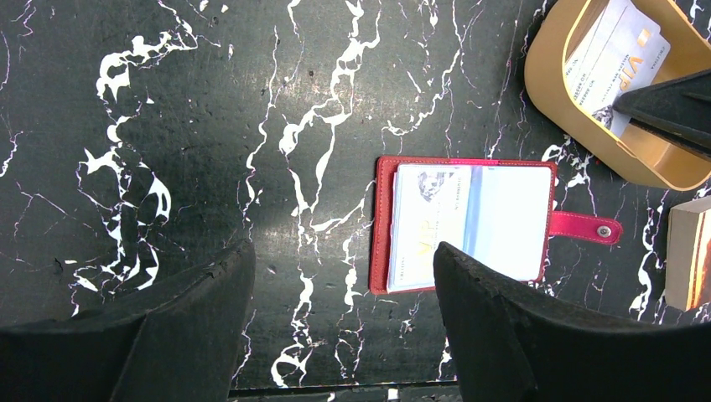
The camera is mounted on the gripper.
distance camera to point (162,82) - 21.4 centimetres
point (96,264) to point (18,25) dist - 13.7 centimetres
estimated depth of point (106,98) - 20.7 centimetres
